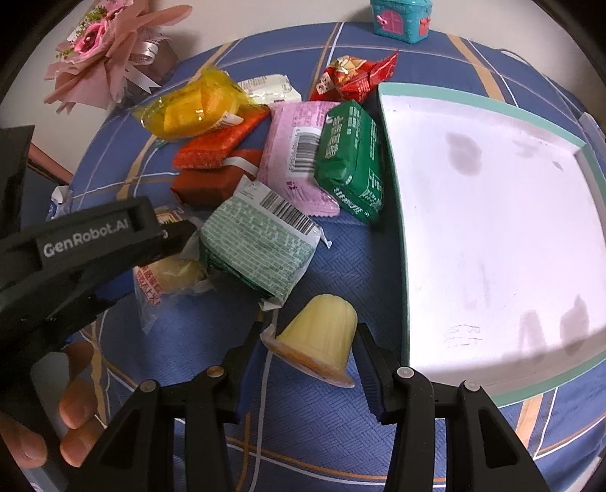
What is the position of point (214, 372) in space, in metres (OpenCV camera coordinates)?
(-0.033, 0.038, 0.072)

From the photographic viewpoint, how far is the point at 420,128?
151 millimetres

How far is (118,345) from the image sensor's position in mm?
169

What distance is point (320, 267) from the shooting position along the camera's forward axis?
0.144 m

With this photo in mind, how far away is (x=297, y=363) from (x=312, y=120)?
0.496ft

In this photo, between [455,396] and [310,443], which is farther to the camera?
[310,443]

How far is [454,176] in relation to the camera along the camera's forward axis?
0.137m

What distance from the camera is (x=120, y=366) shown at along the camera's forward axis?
16.3cm

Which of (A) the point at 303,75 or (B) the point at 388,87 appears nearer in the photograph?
(B) the point at 388,87

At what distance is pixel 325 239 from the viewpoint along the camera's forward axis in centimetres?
14.5

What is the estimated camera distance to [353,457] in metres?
0.110

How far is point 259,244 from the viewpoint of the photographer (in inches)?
4.70

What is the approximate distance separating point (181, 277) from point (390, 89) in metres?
0.206

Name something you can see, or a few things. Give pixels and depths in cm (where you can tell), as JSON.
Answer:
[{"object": "light green pack", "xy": [257, 246], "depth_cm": 11.9}, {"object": "pink pack", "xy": [294, 151], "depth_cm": 13.4}, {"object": "pink bouquet", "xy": [109, 49]}, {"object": "red candy bag", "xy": [353, 75], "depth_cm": 12.5}, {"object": "dark green pack", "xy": [353, 158], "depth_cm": 11.3}, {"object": "yellow jelly cup", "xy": [322, 333], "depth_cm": 9.9}]

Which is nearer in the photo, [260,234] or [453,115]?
[260,234]

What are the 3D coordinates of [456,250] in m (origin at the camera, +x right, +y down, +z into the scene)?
(0.096, -0.010, 0.127)

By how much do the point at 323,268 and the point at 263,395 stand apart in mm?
92

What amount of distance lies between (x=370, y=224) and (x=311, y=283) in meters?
0.054
